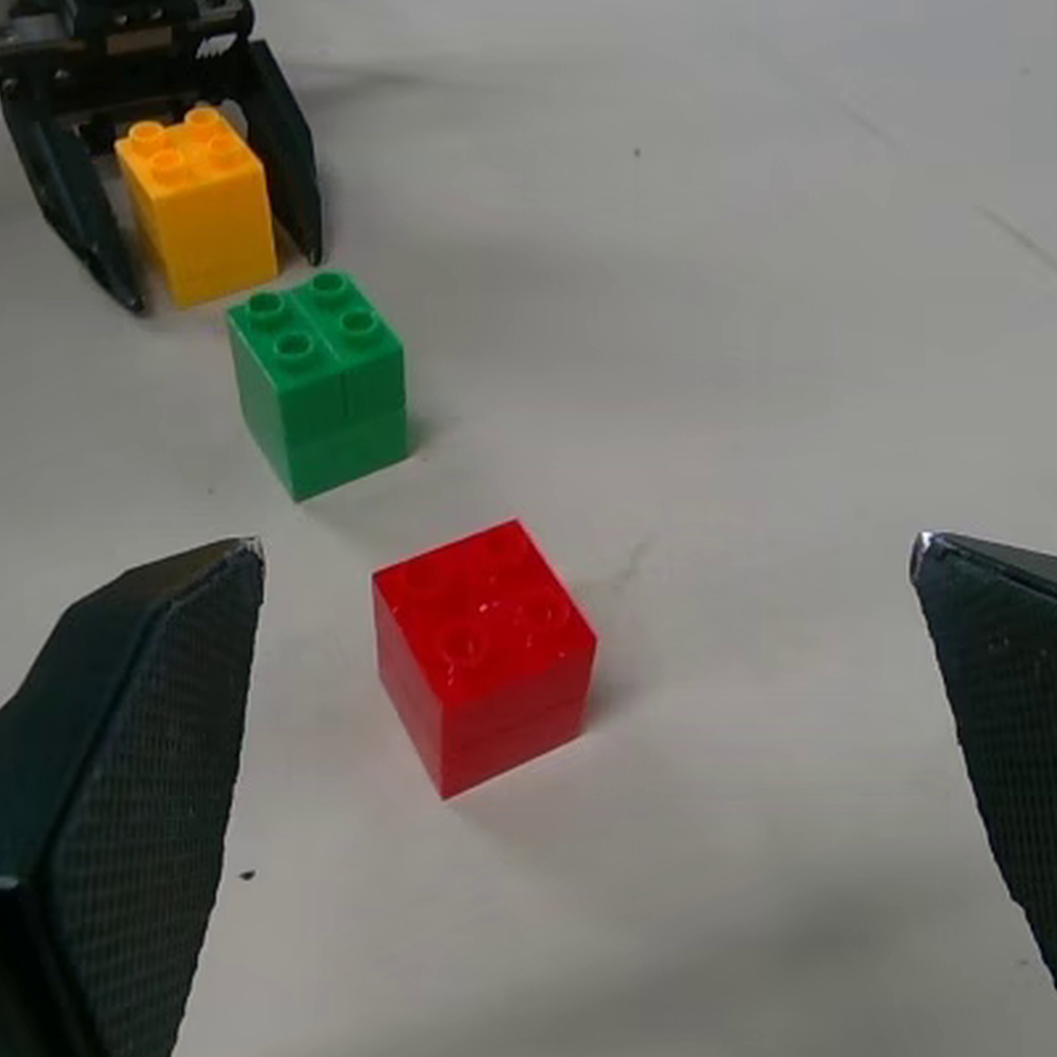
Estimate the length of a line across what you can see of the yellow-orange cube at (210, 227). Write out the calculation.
Real size: about 4.4 cm
Edges: (178, 124), (230, 290)
Size in pixels = sqrt((230 - 178)^2 + (290 - 124)^2) = 174 px
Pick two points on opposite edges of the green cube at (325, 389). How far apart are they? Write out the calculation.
Real size: about 4.4 cm
Edges: (292, 291), (355, 478)
Size in pixels = sqrt((355 - 292)^2 + (478 - 291)^2) = 197 px
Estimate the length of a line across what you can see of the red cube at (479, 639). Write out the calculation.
Real size: about 4.2 cm
Edges: (436, 551), (537, 754)
Size in pixels = sqrt((537 - 436)^2 + (754 - 551)^2) = 227 px
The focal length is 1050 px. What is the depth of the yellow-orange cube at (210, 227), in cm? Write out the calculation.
Distance = focal length * real size / size in pixels = 1050 * 4.4 / 174 = 26.6 cm
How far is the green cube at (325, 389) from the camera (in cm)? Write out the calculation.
Distance = focal length * real size / size in pixels = 1050 * 4.4 / 197 = 23.5 cm
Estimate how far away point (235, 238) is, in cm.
27.4
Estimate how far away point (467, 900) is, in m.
0.18
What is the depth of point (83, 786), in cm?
6.1
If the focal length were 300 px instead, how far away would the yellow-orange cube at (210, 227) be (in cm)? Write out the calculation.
Distance = focal length * real size / size in pixels = 300 * 4.4 / 174 = 7.6 cm
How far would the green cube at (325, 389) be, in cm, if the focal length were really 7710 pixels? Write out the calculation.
Distance = focal length * real size / size in pixels = 7710 * 4.4 / 197 = 172.2 cm
